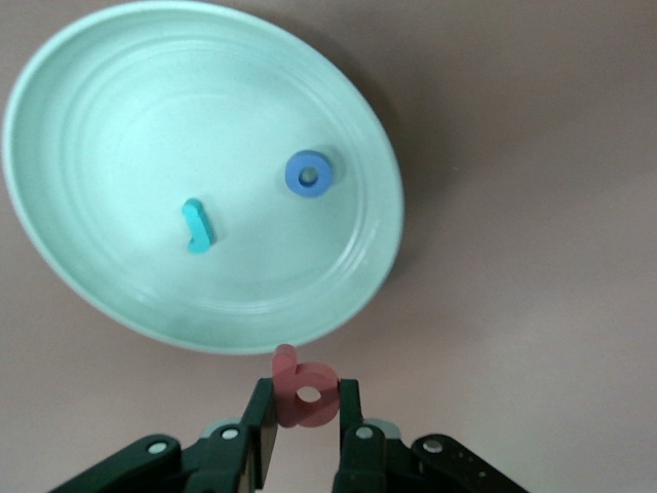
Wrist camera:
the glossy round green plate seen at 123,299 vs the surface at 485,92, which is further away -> glossy round green plate seen at 123,299
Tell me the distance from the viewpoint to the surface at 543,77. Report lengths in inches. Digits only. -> 7.5
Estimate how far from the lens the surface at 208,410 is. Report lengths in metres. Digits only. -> 0.338
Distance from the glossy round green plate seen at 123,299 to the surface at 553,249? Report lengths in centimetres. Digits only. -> 26.9
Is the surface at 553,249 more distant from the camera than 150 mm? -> yes
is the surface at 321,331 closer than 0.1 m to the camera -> no
